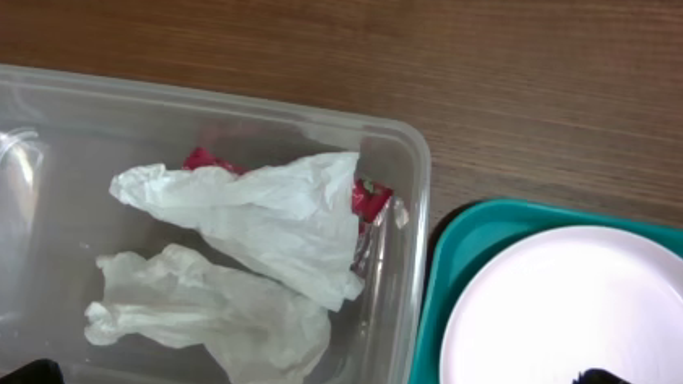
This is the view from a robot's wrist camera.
Prompt: Depth estimate for the spot at pixel (503, 76), please. Roughly is fine.
Response: 38 cm

Prompt: Distance of the spot at pixel (531, 49) relative to the spot at pixel (651, 235)? Roughly is fine.
Response: 15 cm

Prompt: Depth to the spot at pixel (385, 251), please. Roughly is fine.
Response: 36 cm

Prompt: Work out how far the spot at pixel (531, 49) is from the camera's viewpoint. Roughly is fine.
Response: 38 cm

Prompt: Tell me the distance from the viewpoint to the spot at pixel (628, 307). Roughly is fine.
Response: 35 cm

Prompt: Checking: how far is the spot at pixel (651, 235) from my camera right now? Roughly is fine.
Response: 35 cm

Prompt: Estimate how far from the lens the spot at pixel (451, 36) is. Roughly is fine.
Response: 38 cm

